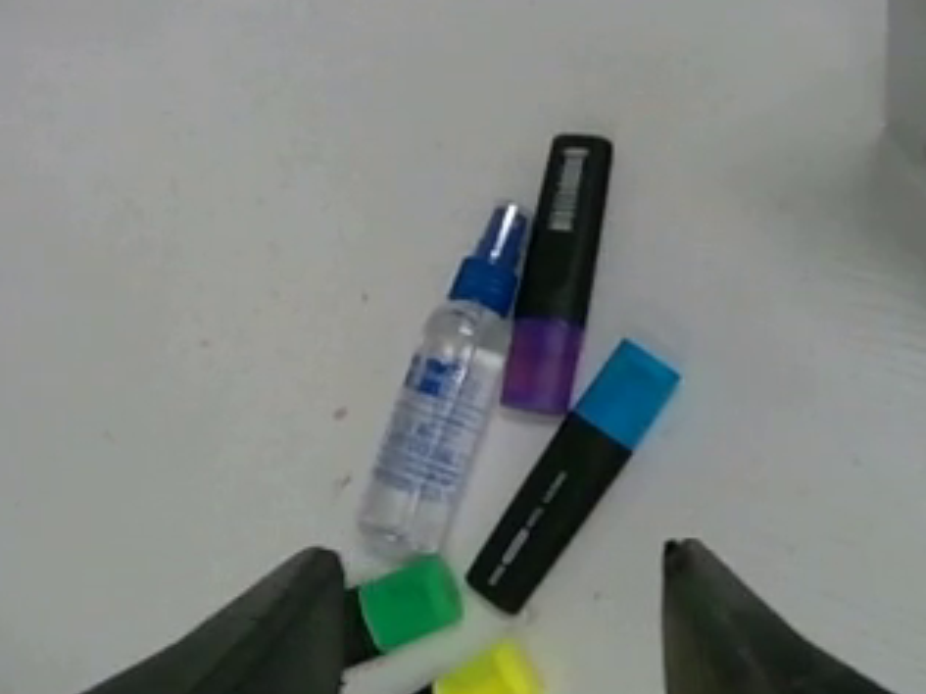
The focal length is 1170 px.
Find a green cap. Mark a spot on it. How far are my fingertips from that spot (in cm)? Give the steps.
Where the fingertips would meet: pixel (503, 567), depth: about 14.9 cm
Green cap: pixel (404, 607), depth: about 40.9 cm
Forward = object depth - fingertip depth = 40.9 - 14.9 = 26.0 cm
Right of the fingertips: about -4.4 cm
Down from the fingertips: about 4.8 cm
Total distance = sqrt(forward^2 + right^2 + down^2) = sqrt(26.0^2 + (-4.4)^2 + 4.8^2) = 26.8 cm
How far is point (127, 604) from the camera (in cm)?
46.0
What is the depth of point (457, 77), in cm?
45.5
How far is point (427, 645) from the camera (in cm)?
42.1
